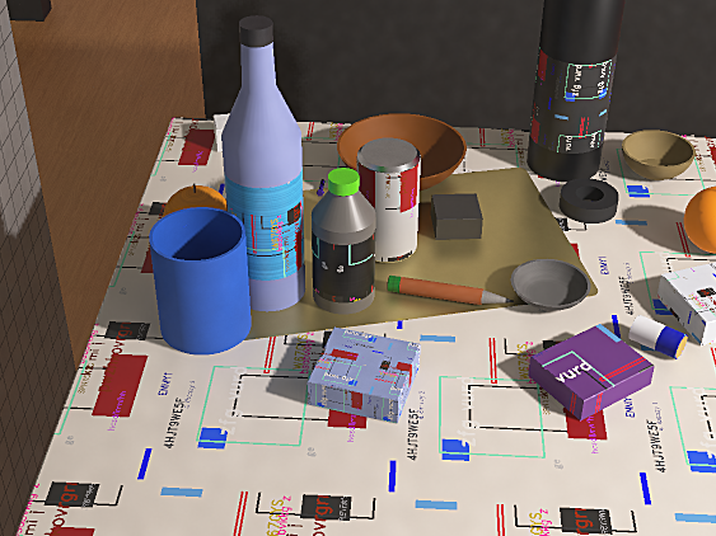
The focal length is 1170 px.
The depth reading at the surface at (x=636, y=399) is 1.093 m.
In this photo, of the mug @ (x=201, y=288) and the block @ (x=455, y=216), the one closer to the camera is the mug.
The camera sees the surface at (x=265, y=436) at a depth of 1.051 m.
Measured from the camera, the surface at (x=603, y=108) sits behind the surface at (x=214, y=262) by 0.271 m.
